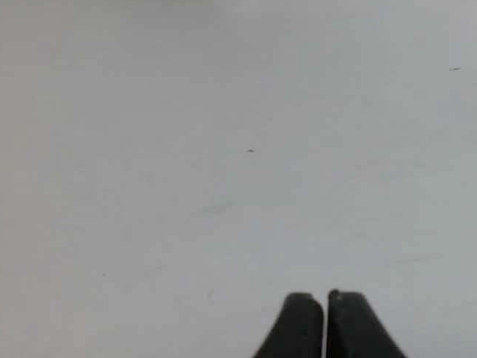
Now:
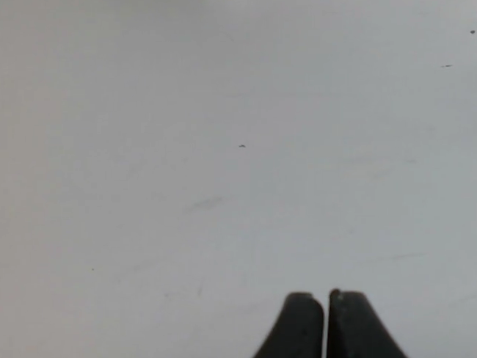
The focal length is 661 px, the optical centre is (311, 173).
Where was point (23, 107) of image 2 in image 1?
[34, 113]
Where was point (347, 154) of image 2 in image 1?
[354, 158]
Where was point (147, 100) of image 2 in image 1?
[156, 105]
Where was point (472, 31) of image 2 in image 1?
out of view
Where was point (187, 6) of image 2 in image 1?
[195, 11]
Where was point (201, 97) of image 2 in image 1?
[209, 102]
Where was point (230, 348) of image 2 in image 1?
[237, 351]
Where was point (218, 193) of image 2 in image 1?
[225, 197]
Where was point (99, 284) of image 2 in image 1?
[107, 288]
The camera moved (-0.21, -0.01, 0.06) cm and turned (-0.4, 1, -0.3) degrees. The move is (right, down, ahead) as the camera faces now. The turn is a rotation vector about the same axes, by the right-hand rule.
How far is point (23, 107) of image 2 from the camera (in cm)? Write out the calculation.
In image 1: (34, 113)
Lens distortion: small
Corrected for the turn = (34, 113) rotated by (0.4, -1, 0.3) degrees = (20, 106)
Shift in x = 20 − 23 = -3 px, too small to triangulate
Depth by eye ≈ 42.7 cm
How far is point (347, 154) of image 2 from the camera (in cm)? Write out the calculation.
In image 1: (354, 158)
Lens distortion: small
Corrected for the turn = (354, 158) rotated by (0.4, -1, 0.3) degrees = (343, 154)
Shift in x = 343 − 347 = -4 px, too small to triangulate
Depth by eye ≈ 36.2 cm
